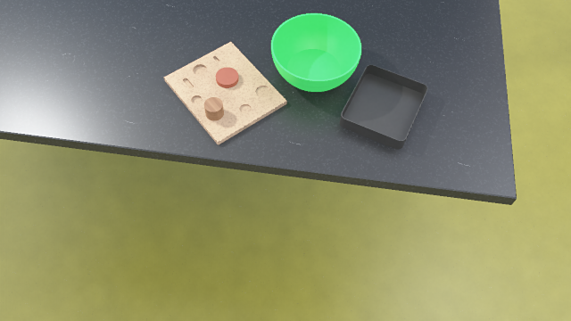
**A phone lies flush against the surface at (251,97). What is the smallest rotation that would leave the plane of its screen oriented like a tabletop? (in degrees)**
1

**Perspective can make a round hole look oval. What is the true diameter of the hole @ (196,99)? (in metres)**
0.02

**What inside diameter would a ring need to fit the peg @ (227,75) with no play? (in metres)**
0.05

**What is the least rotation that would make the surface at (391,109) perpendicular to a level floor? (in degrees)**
90

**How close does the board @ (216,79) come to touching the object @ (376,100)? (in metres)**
0.11

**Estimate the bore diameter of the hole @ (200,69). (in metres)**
0.03

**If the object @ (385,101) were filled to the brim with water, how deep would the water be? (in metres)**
0.03

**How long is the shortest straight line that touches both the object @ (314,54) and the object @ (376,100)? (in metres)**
0.02

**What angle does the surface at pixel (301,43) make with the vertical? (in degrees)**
37

